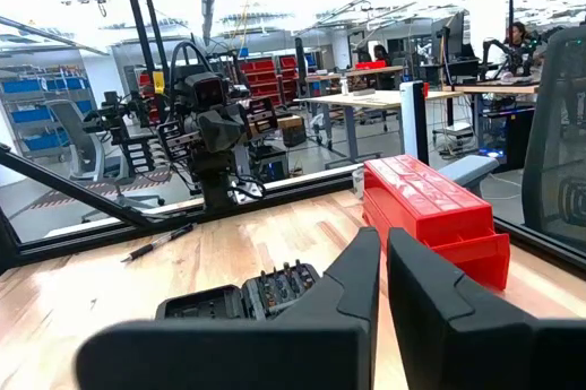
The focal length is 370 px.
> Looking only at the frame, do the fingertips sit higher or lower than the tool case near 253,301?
The fingertips are higher in the frame.
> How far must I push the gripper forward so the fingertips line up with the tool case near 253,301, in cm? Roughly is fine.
24 centimetres ahead.
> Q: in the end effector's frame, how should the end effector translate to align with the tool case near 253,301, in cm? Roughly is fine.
About 11 centimetres left and 21 centimetres down.
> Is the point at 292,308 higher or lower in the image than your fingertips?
In the image, the point at 292,308 appears lower than the fingertips.
